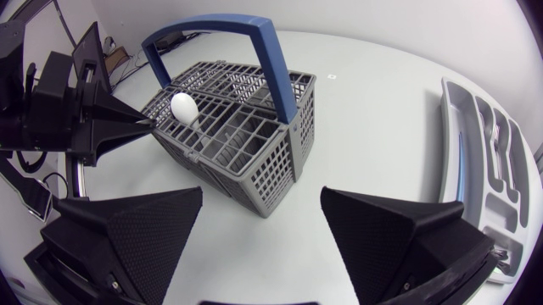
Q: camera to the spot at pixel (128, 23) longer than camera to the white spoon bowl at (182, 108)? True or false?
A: true
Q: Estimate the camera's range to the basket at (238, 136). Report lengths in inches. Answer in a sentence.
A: In this image, the depth of the basket at (238, 136) is roughly 7.0 inches.
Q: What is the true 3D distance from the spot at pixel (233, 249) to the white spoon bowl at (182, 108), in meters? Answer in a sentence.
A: A string stretched from the spot at pixel (233, 249) to the white spoon bowl at (182, 108) would measure 0.181 meters.
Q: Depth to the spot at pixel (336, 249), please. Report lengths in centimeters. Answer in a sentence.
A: Seen from the camera, the spot at pixel (336, 249) lies at a depth of 19.1 centimeters.
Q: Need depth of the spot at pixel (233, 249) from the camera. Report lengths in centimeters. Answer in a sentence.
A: The spot at pixel (233, 249) lies at roughly 21.7 centimeters from the camera.
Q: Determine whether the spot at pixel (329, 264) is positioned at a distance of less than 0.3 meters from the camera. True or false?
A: true
